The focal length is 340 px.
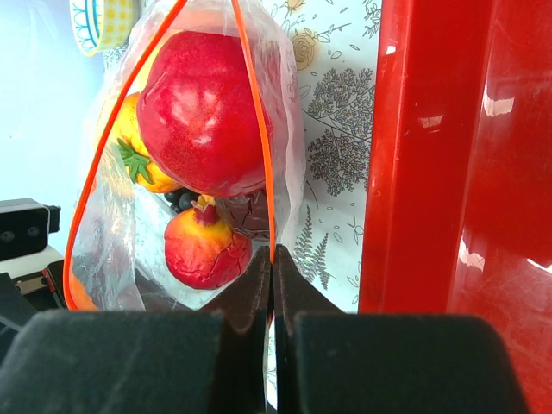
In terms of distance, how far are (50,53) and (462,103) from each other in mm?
583

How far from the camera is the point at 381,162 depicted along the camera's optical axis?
5.59 inches

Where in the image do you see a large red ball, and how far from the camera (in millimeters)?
(203, 112), 145 millimeters

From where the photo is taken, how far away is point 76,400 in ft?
0.095

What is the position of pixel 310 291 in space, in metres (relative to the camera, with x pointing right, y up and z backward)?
(0.009, -0.022, -0.094)

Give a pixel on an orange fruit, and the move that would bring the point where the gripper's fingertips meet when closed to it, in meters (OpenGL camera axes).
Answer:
(142,163), offset (-0.098, 0.055, -0.103)

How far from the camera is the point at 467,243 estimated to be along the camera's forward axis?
0.632 feet

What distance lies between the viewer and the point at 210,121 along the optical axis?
145 millimetres

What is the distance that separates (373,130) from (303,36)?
5.83 inches

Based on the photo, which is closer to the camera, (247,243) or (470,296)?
(470,296)

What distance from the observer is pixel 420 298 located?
0.586ft

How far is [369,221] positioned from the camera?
0.151 meters

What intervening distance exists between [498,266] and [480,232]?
0.021 metres

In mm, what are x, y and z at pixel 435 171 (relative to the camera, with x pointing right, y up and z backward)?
(76, 19, -161)

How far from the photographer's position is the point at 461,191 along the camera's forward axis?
0.186 metres

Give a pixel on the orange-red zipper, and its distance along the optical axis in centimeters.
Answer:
[259,129], 15.3 centimeters

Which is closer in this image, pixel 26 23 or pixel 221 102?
pixel 221 102

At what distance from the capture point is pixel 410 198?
5.92 inches

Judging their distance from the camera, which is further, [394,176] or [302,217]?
[302,217]

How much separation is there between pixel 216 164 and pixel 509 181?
0.486 ft
